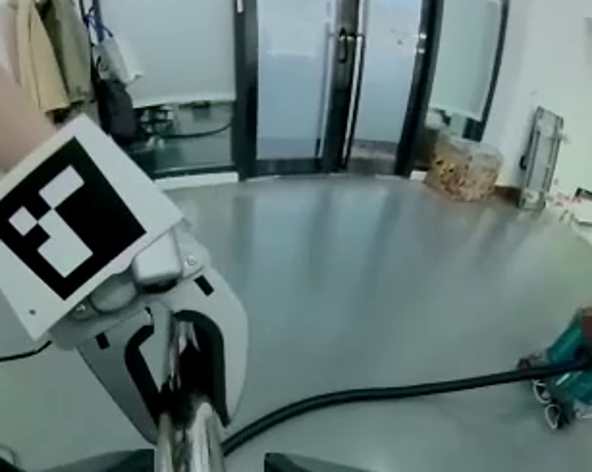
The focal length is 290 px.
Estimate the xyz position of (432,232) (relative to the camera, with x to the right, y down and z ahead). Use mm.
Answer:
(983, -55, 2174)

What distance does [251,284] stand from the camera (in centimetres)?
135.4

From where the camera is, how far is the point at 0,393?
598 mm

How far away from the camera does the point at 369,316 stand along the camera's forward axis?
1.281m

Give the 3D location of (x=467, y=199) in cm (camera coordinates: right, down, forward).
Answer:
(170.7, -41.4, 297.3)

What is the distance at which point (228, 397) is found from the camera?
170 mm

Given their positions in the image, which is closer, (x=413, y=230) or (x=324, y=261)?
(x=324, y=261)

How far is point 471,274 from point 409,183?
4.872 feet

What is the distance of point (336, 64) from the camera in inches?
94.95

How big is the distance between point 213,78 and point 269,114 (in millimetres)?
522

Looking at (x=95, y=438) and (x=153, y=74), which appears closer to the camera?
(x=95, y=438)

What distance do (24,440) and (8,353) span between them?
0.459 m

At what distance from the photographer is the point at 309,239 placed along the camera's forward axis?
1.786 m

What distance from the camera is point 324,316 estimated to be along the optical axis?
1234 millimetres

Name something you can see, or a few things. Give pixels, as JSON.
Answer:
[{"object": "vacuum cleaner", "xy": [585, 365]}]

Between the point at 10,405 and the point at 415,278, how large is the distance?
6.431 ft

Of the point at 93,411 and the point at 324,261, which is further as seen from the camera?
the point at 324,261

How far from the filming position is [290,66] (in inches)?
90.38
